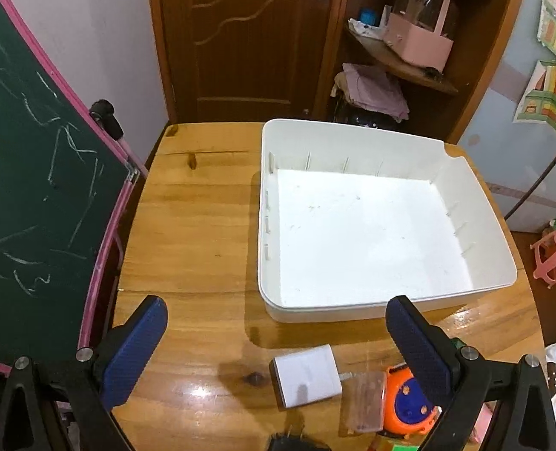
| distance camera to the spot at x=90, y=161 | 409 millimeters. |
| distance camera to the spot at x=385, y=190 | 385 millimeters. |
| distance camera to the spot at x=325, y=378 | 210 millimeters. |
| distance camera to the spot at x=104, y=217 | 445 millimeters. |
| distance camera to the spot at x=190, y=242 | 314 millimeters. |
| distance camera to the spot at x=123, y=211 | 503 millimeters. |
